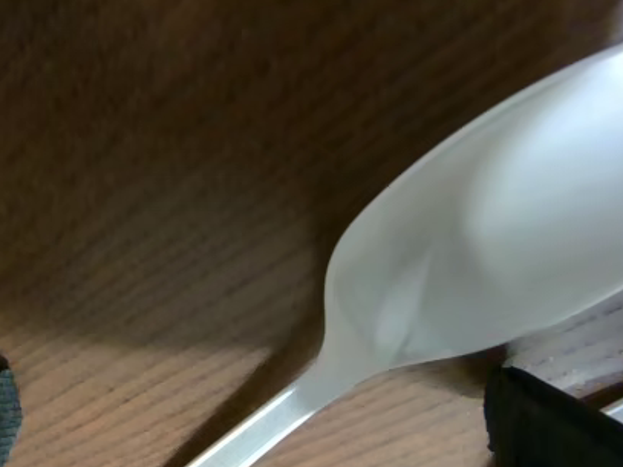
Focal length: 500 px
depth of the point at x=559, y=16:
6.3 cm
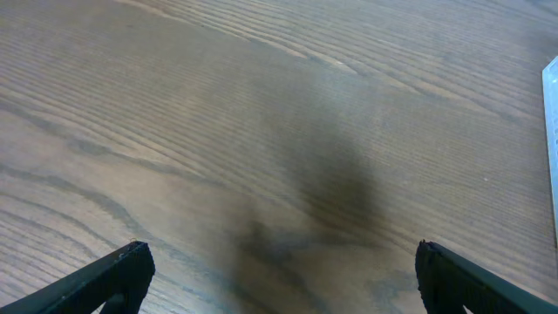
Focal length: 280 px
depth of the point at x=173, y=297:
21.1 cm
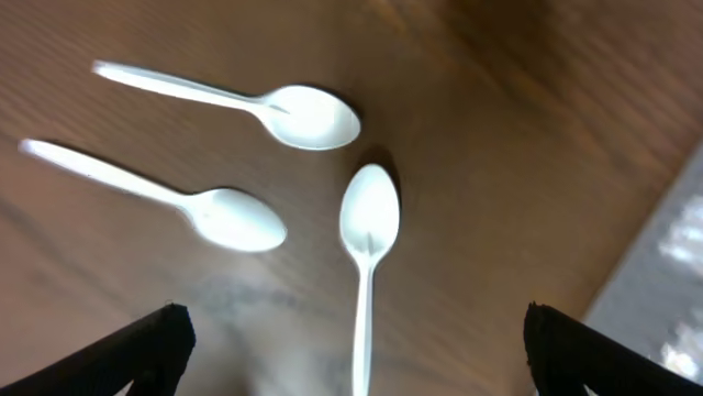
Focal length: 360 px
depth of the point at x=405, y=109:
23.0 cm
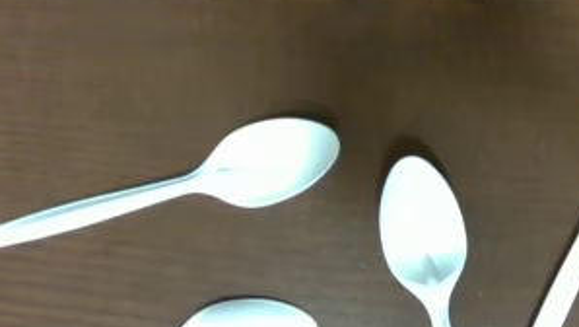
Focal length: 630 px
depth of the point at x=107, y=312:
30.4 cm
